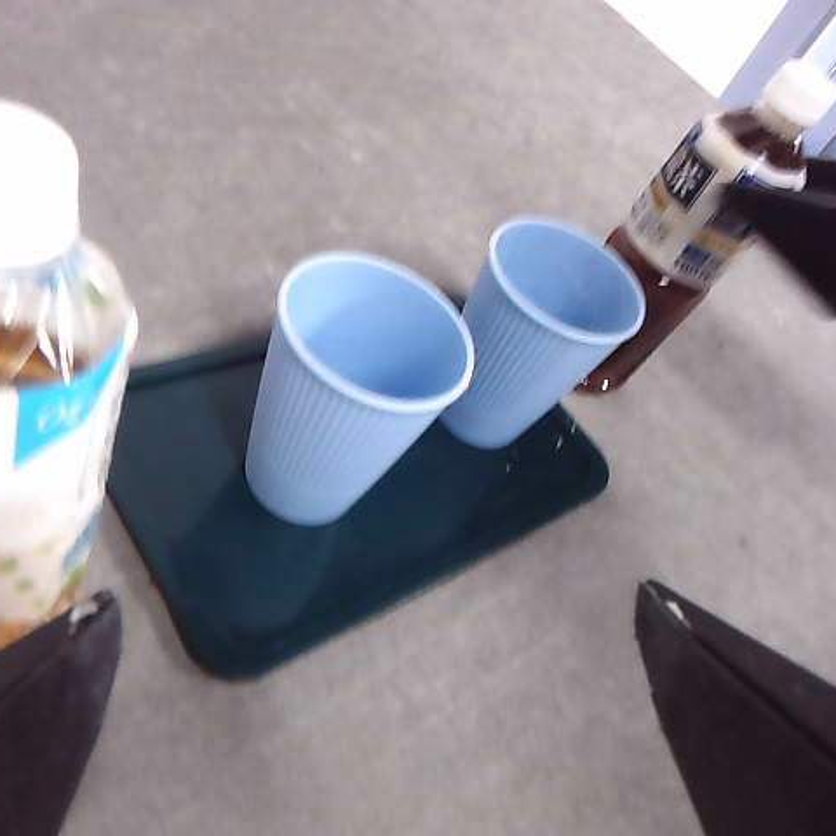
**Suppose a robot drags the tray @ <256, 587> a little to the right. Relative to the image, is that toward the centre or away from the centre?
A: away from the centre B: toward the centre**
B

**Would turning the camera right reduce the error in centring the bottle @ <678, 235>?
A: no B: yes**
B

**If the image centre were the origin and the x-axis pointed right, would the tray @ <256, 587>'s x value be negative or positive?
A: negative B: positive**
A

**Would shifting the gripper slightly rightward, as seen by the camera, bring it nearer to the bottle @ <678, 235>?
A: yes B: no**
A

